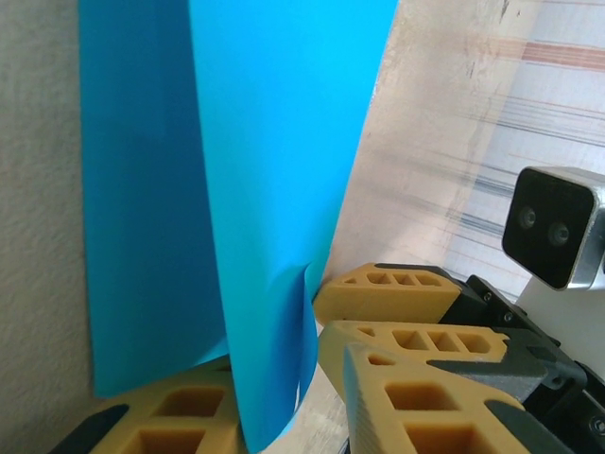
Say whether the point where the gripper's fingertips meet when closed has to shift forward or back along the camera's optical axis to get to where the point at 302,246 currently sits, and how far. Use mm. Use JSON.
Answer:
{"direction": "forward", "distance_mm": 24}

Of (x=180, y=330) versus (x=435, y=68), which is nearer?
(x=180, y=330)

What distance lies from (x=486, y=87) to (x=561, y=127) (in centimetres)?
31.5

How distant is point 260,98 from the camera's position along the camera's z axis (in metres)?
0.077

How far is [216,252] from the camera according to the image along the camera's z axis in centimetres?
7.6

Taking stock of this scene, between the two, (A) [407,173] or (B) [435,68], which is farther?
(A) [407,173]

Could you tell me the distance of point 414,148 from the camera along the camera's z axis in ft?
0.689

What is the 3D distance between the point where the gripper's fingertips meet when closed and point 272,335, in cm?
1.5

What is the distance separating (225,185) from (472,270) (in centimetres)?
71.2

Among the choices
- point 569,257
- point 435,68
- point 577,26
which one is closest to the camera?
point 569,257

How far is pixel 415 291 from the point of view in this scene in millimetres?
159

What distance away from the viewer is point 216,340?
0.327 ft

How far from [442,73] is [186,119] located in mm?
183

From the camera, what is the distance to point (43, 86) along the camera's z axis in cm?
4.6

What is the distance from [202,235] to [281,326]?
43mm

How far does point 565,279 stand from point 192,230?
140 mm

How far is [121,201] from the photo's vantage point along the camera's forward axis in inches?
2.45

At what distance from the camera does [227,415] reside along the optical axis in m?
0.061

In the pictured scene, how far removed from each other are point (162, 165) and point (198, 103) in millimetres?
13

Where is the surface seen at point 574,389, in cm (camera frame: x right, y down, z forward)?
(9.5, 5.7, 12.6)

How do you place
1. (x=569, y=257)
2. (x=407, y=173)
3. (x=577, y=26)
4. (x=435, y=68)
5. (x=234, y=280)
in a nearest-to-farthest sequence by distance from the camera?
(x=234, y=280) < (x=569, y=257) < (x=435, y=68) < (x=407, y=173) < (x=577, y=26)

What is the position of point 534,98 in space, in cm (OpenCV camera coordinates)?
(37.8, -20.2, 58.5)

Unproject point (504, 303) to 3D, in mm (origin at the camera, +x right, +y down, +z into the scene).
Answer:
(91, 35, 162)

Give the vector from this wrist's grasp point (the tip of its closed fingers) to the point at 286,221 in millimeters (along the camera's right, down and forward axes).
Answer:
(-4, -35, 8)

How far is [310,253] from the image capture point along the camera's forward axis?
0.415 feet

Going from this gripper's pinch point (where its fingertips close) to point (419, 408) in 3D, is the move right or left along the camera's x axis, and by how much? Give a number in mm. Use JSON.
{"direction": "right", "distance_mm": 23}

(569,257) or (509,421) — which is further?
(569,257)
